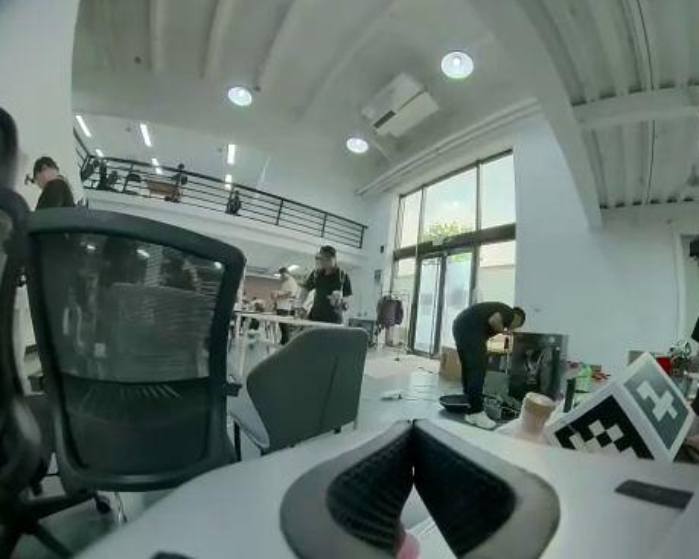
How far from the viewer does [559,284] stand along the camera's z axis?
7.719ft

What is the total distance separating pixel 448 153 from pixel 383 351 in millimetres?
4422

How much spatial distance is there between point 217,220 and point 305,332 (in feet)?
15.243

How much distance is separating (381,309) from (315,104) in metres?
4.485

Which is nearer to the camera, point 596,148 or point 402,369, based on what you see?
point 596,148

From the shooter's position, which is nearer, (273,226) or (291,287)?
(291,287)

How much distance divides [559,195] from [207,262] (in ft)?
13.476

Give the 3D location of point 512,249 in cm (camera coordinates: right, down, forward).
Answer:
(274.0, -60.7, 330.7)

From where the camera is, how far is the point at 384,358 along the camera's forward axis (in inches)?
157.54

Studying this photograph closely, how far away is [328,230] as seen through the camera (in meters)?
5.629

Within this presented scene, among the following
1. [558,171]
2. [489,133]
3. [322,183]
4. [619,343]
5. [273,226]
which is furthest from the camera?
[322,183]

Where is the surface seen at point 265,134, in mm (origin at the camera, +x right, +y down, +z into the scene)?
(-1855, -3042, 4595)

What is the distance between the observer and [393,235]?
5533 millimetres

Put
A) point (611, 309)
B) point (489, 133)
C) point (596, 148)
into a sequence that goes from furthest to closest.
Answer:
1. point (489, 133)
2. point (611, 309)
3. point (596, 148)

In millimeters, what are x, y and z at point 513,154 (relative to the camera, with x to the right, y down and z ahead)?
(2747, -2349, 3201)

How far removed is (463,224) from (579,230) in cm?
218.1

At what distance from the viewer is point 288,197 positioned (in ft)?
16.912

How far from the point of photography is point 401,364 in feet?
11.710

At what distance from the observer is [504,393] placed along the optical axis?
213.2 cm

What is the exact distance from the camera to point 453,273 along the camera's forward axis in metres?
4.229

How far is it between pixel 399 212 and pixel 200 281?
224.19 inches

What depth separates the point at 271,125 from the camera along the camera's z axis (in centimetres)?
456.5

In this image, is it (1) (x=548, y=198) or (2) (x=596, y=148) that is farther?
(1) (x=548, y=198)
